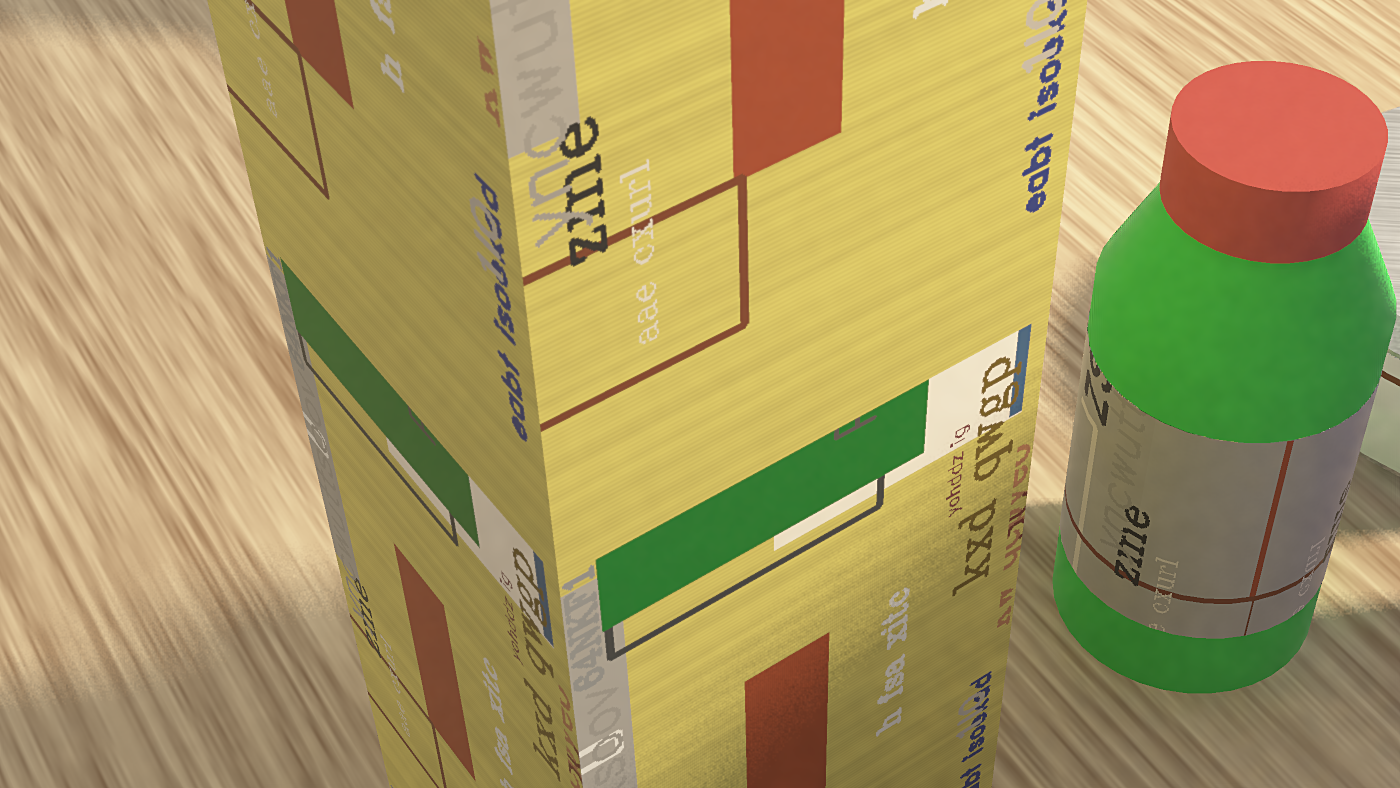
> Tell me the distance from the viewpoint to pixel 374,323. I need it in metres.
roughly 0.230 m
> What's the distance to the bottle near 1227,383 from the camera position in metres?
roughly 0.303 m
> Pixel 1201,393 is how far from the camera in metres?
roughly 0.306 m
> distance from camera to pixel 525,233 in metres?
roughly 0.182 m
> Which one is more distant from the lens: pixel 629,200 or pixel 536,701?
pixel 536,701
